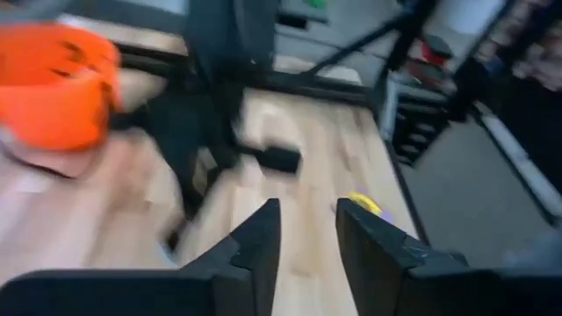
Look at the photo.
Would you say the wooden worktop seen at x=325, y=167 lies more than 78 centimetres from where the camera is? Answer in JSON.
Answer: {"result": false}
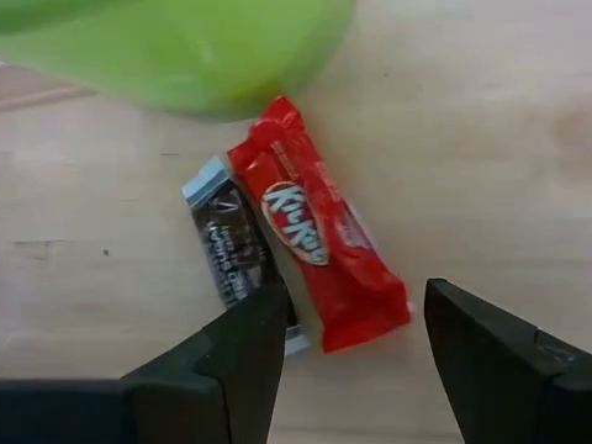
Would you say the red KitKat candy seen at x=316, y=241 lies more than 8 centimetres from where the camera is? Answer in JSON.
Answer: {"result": true}
